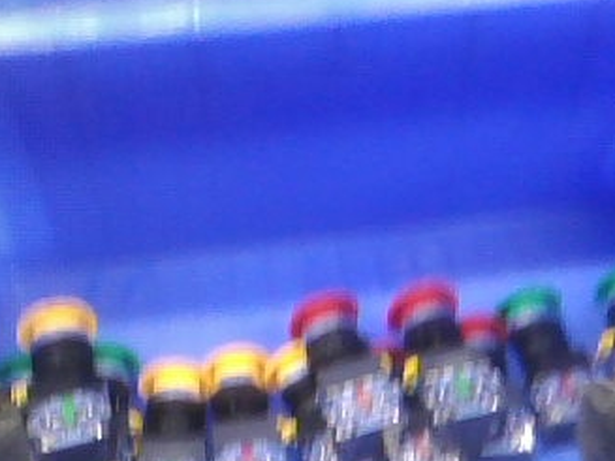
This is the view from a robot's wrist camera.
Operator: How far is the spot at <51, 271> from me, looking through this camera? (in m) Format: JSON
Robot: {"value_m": 0.541}
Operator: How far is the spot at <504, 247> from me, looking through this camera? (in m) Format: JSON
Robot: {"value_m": 0.555}
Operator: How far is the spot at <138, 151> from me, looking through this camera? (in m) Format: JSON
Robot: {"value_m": 0.489}
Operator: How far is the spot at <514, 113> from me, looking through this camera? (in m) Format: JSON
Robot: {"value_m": 0.509}
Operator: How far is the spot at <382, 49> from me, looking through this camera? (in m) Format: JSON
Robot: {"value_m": 0.466}
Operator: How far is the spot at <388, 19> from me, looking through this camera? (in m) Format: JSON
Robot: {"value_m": 0.454}
